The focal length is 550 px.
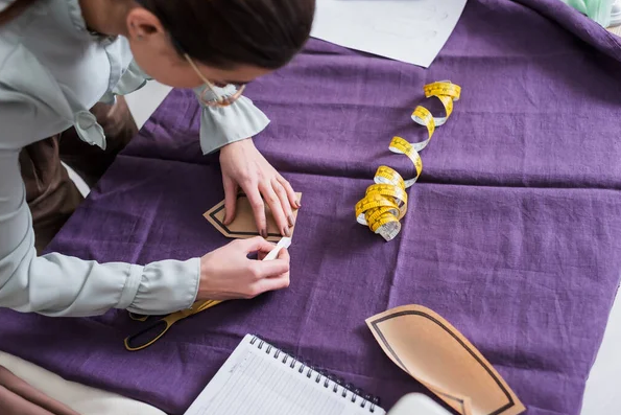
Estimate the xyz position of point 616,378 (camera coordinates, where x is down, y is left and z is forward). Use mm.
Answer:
(254, -454, 820)

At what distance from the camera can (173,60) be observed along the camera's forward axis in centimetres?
61

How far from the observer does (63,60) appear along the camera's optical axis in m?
0.76

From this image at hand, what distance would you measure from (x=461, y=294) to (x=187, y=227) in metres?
0.47

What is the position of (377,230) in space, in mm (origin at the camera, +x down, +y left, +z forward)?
(37, -106, 878)

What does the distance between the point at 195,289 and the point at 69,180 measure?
47 cm

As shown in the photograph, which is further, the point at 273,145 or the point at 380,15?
the point at 380,15

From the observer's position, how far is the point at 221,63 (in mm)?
585

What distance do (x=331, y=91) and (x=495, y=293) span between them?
539 millimetres

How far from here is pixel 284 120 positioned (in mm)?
1097

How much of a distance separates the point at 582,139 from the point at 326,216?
46cm

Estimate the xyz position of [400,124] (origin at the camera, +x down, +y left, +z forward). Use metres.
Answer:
(-0.15, -0.17, 1.04)

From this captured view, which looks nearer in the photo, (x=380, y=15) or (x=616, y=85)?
(x=616, y=85)

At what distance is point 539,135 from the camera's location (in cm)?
98

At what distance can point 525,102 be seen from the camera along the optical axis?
1.03 meters

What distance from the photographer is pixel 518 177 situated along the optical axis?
92 cm

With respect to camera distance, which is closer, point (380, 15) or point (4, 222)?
point (4, 222)

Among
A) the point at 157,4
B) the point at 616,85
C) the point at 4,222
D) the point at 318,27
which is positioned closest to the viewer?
the point at 157,4

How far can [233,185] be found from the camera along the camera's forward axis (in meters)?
0.96

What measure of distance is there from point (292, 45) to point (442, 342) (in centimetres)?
45

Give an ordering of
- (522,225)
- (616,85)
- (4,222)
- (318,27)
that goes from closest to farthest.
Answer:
(4,222), (522,225), (616,85), (318,27)

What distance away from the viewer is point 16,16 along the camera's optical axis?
0.66 meters

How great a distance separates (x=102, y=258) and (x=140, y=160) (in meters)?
0.23
